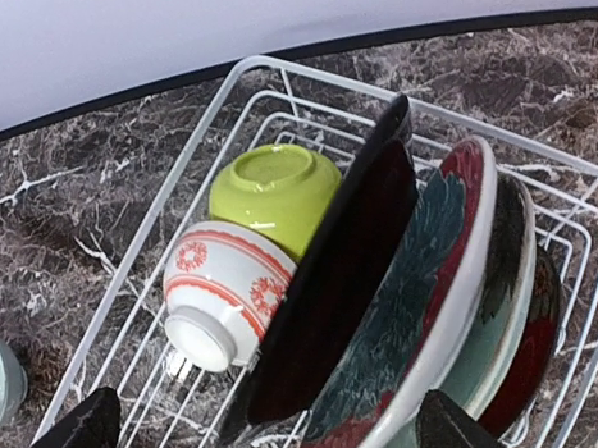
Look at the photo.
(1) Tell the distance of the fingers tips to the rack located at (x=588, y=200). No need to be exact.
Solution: 36 cm
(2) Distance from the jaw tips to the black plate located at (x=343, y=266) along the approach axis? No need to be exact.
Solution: 7 cm
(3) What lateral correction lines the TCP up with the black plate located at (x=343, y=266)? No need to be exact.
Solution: right: 3 cm
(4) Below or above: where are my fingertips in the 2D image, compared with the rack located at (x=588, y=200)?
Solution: below
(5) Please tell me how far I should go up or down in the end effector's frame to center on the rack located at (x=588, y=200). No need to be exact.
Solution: down: 5 cm
